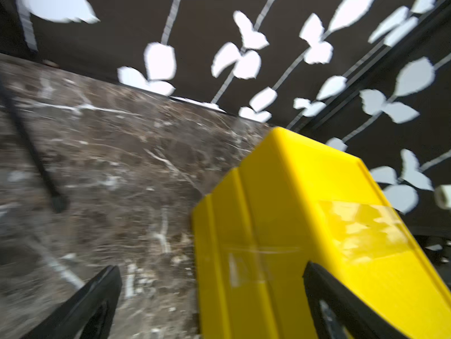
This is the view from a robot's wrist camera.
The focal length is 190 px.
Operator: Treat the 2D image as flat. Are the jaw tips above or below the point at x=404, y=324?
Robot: above
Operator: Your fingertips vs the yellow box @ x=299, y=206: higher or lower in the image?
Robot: lower
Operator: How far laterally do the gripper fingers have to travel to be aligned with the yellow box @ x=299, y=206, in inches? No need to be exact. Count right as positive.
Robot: 3
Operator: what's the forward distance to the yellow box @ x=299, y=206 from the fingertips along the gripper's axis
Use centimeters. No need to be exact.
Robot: 7
